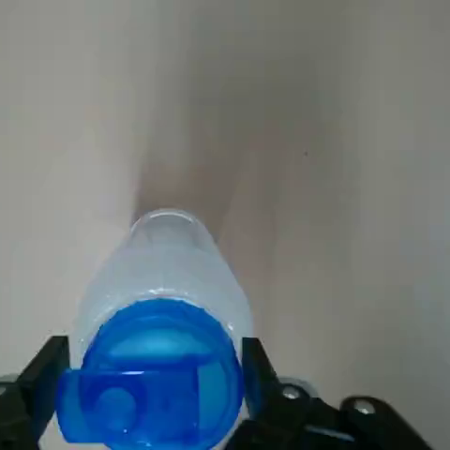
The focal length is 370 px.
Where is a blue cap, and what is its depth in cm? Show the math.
Position in the image: (158, 383)
Edges: (64, 374), (241, 374)
Size in pixels = 241 - 64 = 177 px
Real size ~ 6.3 cm
Distance = focal length * real size / size in pixels = 370 * 6.3 / 177 = 13.2 cm
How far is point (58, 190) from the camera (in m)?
0.36
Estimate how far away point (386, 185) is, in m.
0.36
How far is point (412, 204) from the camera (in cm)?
36.8
